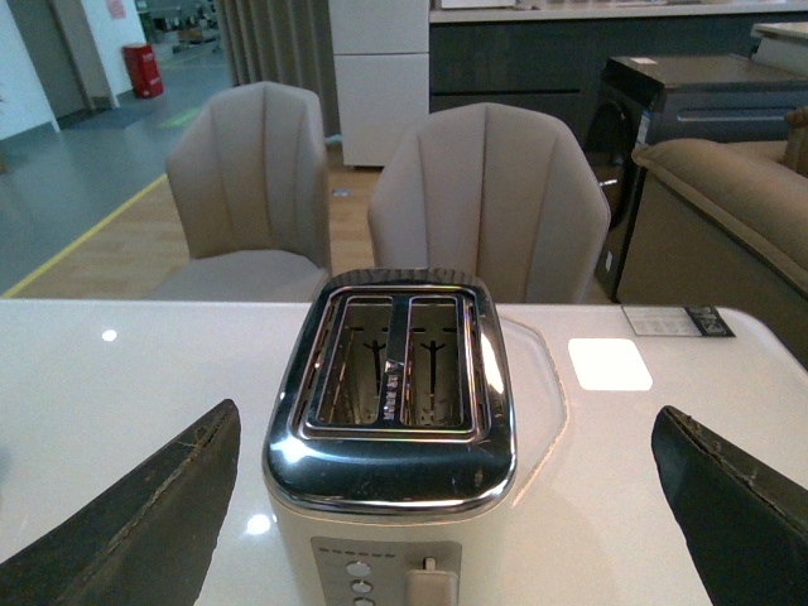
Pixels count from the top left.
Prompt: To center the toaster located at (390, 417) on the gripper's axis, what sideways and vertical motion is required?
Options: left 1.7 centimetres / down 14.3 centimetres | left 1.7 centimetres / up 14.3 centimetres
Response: left 1.7 centimetres / down 14.3 centimetres

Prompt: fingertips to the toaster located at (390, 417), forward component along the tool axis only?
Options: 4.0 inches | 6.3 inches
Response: 6.3 inches

